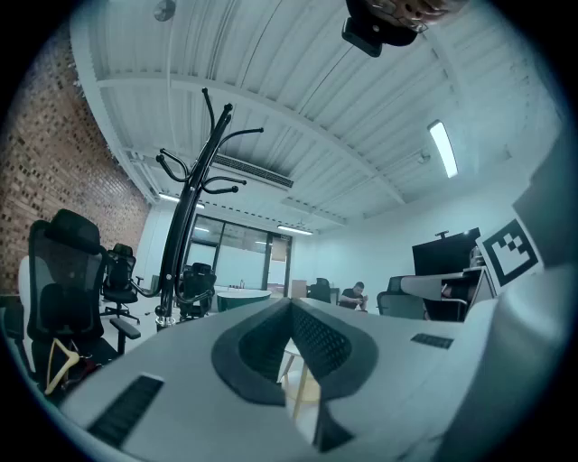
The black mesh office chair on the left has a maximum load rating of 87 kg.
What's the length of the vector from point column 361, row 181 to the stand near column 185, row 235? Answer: Approx. 385 cm
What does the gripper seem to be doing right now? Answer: It doesn't seem to be handling anything, just being held or moved around in an office.
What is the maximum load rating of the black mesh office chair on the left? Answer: 87 kg
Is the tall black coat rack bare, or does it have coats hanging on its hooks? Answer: Bare, no coats on it
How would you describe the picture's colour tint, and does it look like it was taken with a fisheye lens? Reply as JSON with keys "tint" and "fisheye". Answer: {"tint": "cool blue-green", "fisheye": true}
